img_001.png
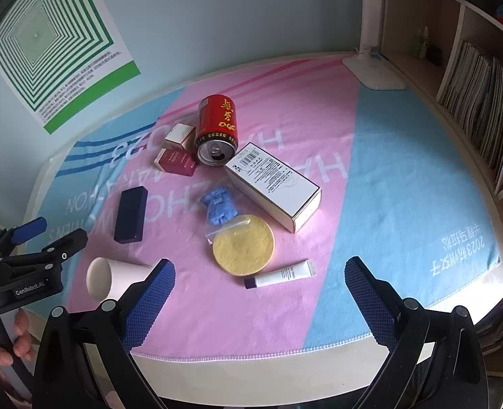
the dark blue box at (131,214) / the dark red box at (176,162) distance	10.9 cm
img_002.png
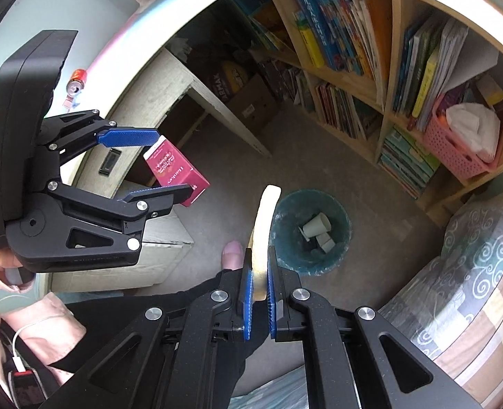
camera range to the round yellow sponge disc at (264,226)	10.4 cm
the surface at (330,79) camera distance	50.1 cm
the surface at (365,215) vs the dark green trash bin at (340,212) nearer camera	the dark green trash bin at (340,212)
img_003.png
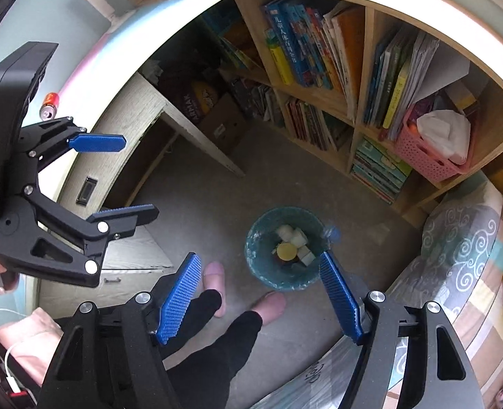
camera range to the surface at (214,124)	81.8 cm
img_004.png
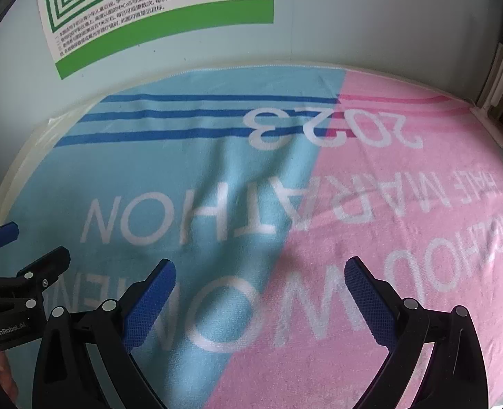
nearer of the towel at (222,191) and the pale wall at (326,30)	the towel
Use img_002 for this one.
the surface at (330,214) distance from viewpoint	68.8 cm
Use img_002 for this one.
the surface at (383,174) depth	73.5 cm
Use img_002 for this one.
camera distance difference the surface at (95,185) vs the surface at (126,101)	7.7 cm
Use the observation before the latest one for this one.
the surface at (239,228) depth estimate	93.1 cm
